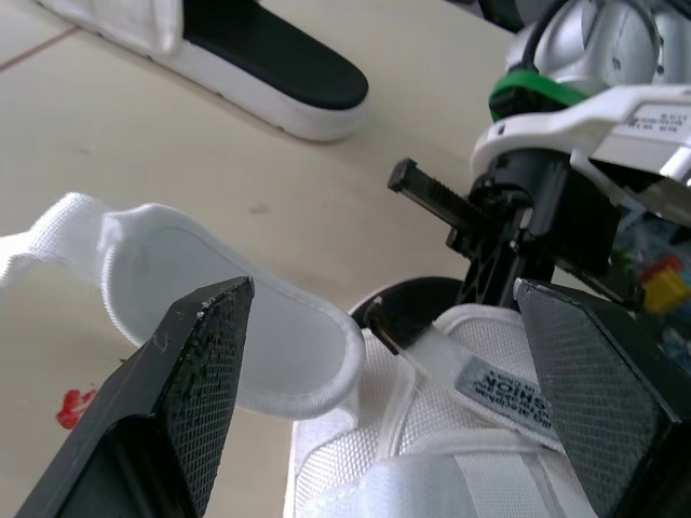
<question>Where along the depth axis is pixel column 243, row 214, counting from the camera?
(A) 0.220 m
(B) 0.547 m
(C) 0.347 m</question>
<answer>A</answer>
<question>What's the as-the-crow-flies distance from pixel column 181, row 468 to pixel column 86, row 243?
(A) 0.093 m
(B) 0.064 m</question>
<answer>B</answer>
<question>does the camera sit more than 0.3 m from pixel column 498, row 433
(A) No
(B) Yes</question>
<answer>A</answer>
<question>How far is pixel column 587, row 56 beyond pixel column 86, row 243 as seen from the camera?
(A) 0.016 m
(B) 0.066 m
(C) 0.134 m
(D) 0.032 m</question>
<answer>B</answer>
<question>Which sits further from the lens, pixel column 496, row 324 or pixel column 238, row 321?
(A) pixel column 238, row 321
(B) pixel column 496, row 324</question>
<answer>B</answer>
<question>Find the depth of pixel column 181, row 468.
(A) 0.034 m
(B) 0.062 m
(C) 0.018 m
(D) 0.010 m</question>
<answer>B</answer>
